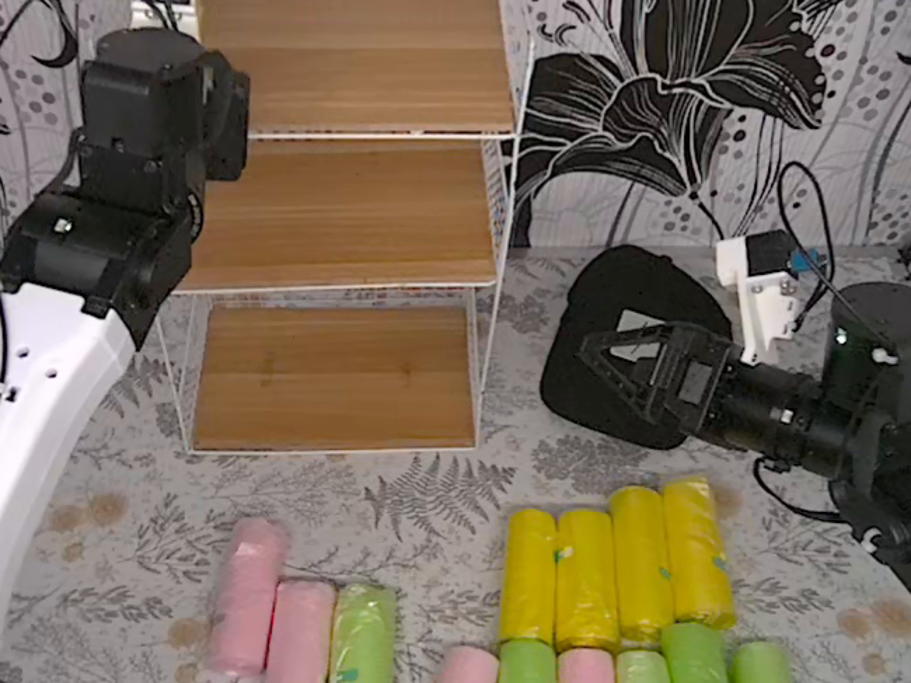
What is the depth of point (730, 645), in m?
0.907
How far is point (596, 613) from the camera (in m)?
0.896
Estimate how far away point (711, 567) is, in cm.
93.5
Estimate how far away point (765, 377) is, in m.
0.654
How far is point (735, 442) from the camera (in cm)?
66.7
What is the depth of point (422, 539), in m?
0.995
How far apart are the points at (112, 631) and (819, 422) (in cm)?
63.9
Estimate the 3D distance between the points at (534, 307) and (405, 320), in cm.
15.1
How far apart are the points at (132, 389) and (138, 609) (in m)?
0.257
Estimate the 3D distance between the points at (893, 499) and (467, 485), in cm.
51.7
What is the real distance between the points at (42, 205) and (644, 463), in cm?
70.5
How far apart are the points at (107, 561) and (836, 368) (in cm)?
68.3
